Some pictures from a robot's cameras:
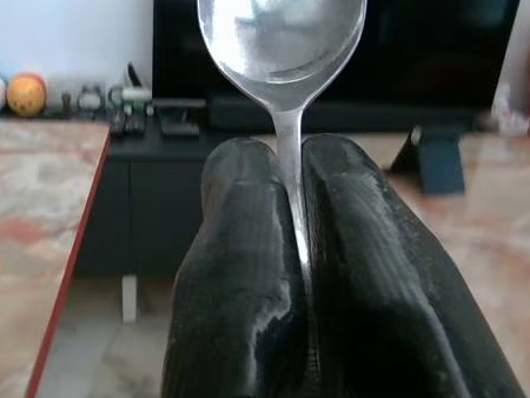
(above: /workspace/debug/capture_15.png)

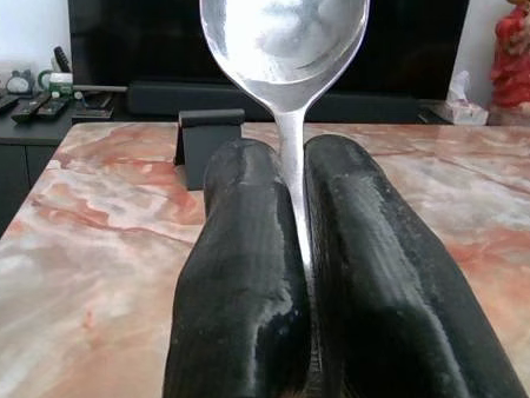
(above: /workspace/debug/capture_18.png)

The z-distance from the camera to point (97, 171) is 20.7 inches.
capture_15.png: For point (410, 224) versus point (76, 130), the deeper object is point (76, 130).
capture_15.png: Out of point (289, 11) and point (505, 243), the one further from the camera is point (505, 243).
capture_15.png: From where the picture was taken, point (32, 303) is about 13.2 inches away.
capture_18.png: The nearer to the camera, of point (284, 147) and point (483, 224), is point (284, 147).
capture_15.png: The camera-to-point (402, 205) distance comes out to 3.0 inches.
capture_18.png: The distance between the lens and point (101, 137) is 25.1 inches.
